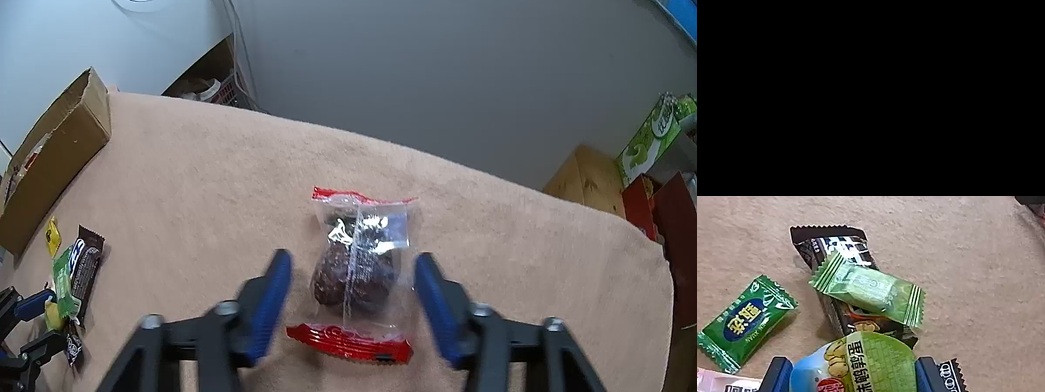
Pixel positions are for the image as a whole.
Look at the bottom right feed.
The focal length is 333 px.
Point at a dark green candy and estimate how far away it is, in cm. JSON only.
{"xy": [744, 324], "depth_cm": 13.8}
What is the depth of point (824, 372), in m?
0.11
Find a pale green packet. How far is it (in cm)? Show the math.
Pixel: (868, 293)
Opposite edges: (819, 266), (923, 315)
Apparent size = sqrt((923 - 819)**2 + (315 - 266)**2) = 115 px
Real size ~ 4.9 cm
Distance = focal length * real size / apparent size = 333 * 4.9 / 115 = 14.2 cm
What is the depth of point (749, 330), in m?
0.14
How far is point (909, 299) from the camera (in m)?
0.14
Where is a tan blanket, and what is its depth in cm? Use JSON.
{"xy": [1021, 327], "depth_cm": 17.0}
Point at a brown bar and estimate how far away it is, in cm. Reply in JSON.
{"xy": [833, 246], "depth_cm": 16.2}
